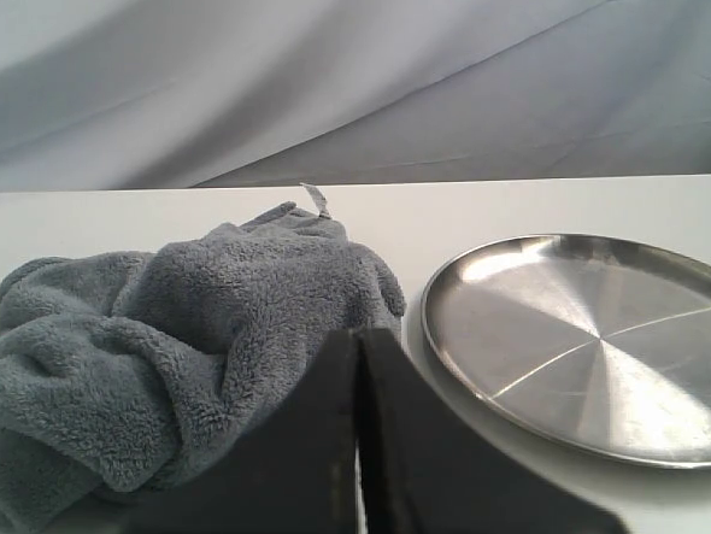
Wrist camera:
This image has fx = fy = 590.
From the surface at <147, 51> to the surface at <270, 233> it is 828 mm.
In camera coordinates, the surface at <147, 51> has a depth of 1037 mm.
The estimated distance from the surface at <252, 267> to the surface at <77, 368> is 97 mm.
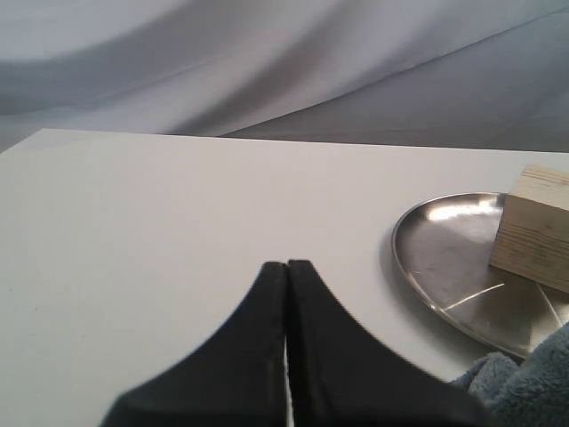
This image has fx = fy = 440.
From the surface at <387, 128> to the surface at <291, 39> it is 345 mm.
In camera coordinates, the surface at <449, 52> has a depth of 1055 mm.
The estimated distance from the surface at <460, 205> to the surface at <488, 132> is 742 mm.
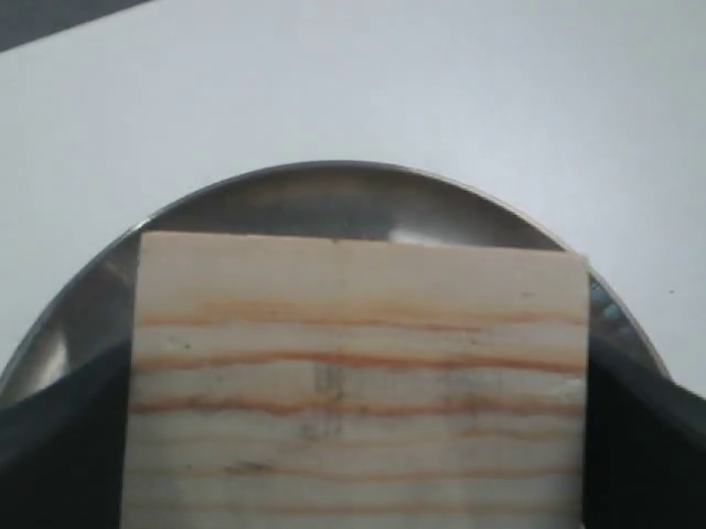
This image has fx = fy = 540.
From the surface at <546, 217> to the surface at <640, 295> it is 54 mm.
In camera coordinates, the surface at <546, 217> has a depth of 268 mm.
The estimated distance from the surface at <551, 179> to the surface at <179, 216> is 189 mm.
